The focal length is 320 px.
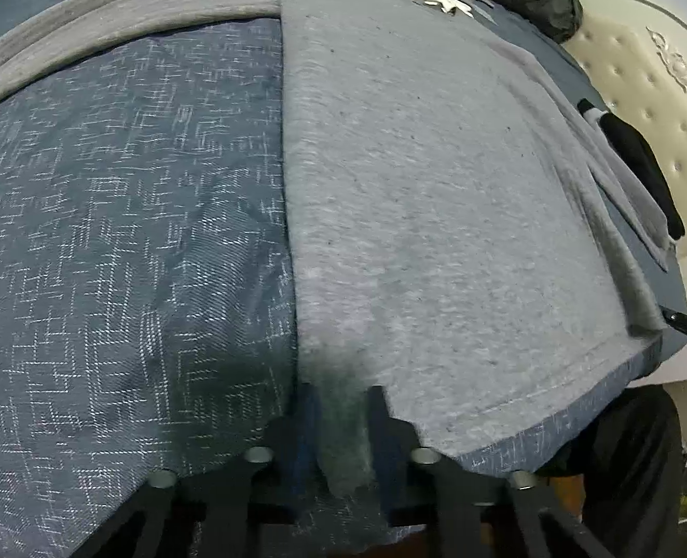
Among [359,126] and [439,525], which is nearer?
[439,525]

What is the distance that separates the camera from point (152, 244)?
0.136 metres

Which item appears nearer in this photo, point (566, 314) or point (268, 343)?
point (268, 343)

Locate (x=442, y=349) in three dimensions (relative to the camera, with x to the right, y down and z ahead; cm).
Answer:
(5.5, 3.8, 16.8)

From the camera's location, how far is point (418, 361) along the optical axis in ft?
0.524

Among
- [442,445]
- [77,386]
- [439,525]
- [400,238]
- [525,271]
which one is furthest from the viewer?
[525,271]

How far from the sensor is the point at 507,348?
187 mm

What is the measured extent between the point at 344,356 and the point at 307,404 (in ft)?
0.142

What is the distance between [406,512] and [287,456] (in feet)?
0.117

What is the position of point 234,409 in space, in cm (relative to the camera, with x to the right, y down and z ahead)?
(-4.7, 5.5, 12.4)

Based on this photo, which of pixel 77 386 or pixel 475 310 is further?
pixel 475 310

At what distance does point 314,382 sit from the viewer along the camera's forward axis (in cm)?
13.9

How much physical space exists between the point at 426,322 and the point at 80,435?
184 millimetres

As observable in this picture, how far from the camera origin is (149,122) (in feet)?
0.526

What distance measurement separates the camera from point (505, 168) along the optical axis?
0.894 feet

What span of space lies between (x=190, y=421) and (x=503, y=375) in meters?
0.179

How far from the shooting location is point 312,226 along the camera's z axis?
16.5 centimetres

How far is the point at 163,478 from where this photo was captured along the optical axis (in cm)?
6.2

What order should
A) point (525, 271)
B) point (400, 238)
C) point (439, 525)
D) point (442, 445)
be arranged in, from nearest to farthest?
1. point (439, 525)
2. point (442, 445)
3. point (400, 238)
4. point (525, 271)

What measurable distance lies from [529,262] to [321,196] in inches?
6.88

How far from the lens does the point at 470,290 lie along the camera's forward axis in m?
0.192

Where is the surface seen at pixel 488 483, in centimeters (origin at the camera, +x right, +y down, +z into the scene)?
(3.8, 5.2, 6.5)

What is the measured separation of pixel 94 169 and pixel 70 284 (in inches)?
2.80
